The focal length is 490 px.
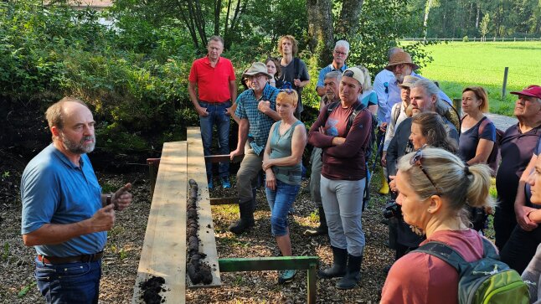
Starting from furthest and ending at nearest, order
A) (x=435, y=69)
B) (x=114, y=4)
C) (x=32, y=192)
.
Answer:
(x=435, y=69) > (x=114, y=4) > (x=32, y=192)

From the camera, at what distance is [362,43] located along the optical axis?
11.1 meters

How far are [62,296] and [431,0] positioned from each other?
7242cm

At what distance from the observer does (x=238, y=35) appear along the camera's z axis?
13.0 m

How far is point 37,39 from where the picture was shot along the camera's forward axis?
959 centimetres

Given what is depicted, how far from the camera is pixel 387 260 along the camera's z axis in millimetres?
5332

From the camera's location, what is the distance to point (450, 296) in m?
1.77

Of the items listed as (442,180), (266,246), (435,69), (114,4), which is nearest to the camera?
(442,180)

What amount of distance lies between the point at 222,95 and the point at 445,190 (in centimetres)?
562

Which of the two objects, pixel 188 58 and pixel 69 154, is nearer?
pixel 69 154

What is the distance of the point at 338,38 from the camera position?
11102 millimetres

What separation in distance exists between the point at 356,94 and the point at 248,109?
5.45 ft

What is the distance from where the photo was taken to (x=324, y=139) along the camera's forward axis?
4660 mm

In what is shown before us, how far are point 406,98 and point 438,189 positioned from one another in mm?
3362

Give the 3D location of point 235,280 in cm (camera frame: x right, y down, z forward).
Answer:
(-35, 129, 493)

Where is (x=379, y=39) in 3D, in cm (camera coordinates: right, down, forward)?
(250, -257, 1126)

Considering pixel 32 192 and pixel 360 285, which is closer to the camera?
pixel 32 192

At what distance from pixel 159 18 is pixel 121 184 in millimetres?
7197

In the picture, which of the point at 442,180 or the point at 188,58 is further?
the point at 188,58

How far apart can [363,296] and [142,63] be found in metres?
6.79

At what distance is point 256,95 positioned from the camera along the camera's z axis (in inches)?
230

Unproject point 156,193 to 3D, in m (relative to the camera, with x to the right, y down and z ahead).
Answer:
(-1.11, 0.40, 4.79)

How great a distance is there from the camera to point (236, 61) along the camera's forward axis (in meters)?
10.5
